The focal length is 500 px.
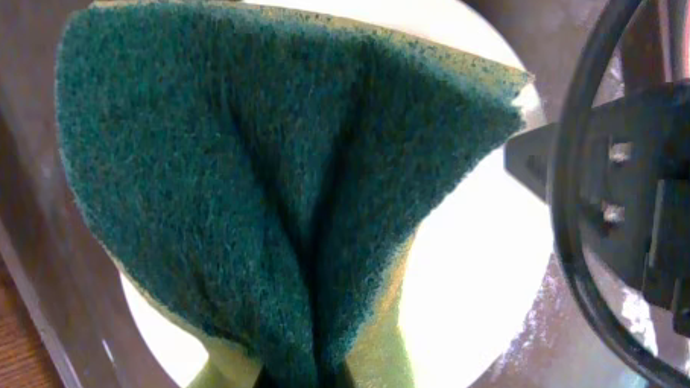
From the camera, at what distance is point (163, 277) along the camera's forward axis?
0.269 feet

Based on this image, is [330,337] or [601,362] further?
[601,362]

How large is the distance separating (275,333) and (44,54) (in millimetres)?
147

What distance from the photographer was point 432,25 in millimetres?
214

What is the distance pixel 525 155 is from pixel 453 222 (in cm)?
4.4

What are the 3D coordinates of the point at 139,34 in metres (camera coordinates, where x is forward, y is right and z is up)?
(0.076, -0.033, 0.025)

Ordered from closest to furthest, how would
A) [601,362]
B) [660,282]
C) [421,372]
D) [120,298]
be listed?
[660,282] < [120,298] < [421,372] < [601,362]

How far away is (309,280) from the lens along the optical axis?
86 mm

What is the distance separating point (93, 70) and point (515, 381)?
26.0cm

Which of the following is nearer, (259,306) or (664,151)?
(259,306)

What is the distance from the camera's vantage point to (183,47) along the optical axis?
0.077 meters

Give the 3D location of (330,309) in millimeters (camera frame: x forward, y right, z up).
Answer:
(86, -3, -20)

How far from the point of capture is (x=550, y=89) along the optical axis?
0.249 m

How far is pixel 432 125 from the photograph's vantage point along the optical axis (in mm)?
81

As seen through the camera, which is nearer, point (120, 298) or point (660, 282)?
point (660, 282)

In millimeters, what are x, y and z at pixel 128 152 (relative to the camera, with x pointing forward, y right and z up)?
(78, -35, 7)

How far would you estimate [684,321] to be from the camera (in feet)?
0.472

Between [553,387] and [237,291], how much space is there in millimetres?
253

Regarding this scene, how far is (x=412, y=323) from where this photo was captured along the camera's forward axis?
235 millimetres

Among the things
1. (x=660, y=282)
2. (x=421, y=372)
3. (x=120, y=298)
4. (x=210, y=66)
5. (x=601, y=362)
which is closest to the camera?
(x=210, y=66)

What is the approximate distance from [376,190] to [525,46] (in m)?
0.190

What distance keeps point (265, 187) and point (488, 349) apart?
20.7 centimetres

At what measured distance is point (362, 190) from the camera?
0.084 m
